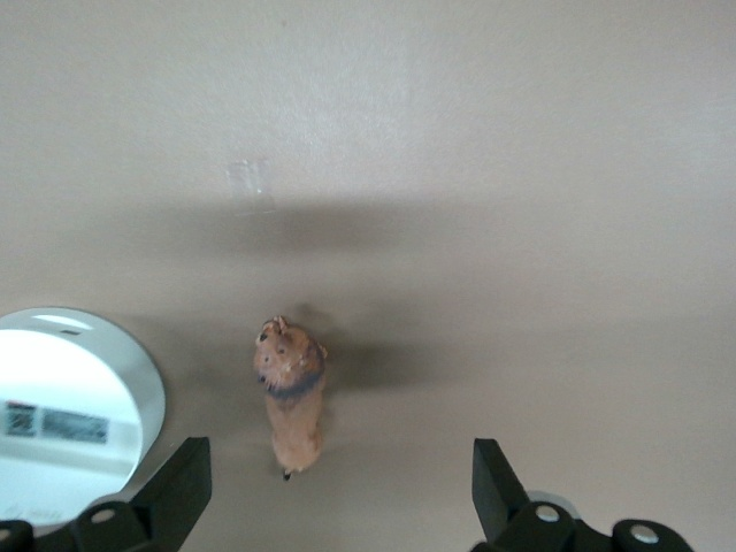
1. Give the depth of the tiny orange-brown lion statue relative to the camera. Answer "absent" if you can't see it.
8.3 in
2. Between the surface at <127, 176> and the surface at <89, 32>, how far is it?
2.8 in
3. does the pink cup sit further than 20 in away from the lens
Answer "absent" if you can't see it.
absent
